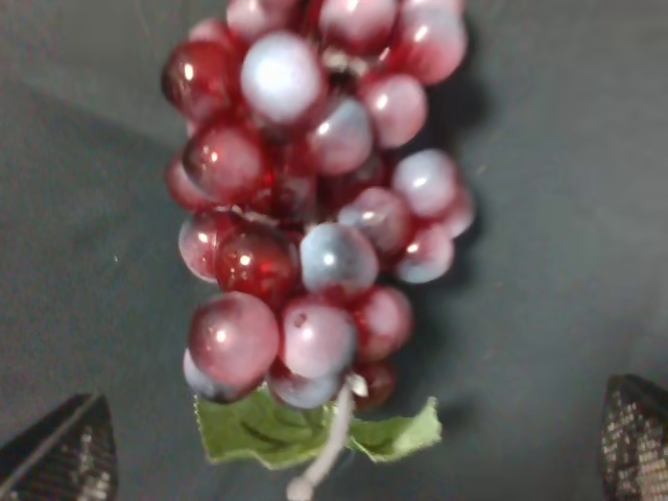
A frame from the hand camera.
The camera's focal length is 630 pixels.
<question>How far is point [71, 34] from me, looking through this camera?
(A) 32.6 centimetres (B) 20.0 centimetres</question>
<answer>(B)</answer>
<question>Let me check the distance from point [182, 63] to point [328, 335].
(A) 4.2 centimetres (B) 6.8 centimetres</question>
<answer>(B)</answer>
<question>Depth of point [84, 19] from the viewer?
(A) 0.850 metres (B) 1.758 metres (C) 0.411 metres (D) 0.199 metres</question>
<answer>(D)</answer>
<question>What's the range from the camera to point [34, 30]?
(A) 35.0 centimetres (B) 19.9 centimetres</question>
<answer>(B)</answer>
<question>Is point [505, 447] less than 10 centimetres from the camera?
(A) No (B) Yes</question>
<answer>(A)</answer>
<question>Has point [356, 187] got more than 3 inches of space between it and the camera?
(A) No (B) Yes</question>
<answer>(B)</answer>
